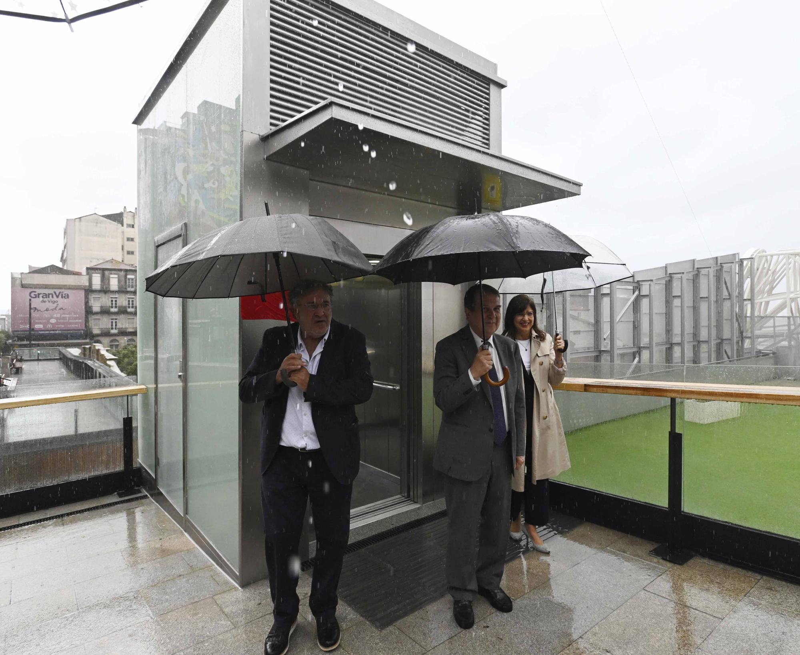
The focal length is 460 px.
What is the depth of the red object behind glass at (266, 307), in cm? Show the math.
Opposite edges: (239, 309), (283, 309)
Actual size: about 30.4 cm
Apparent size = 283 - 239 = 44 px
Distance = focal length * actual size / apparent size = 460 * 30.4 / 44 = 317.8 cm
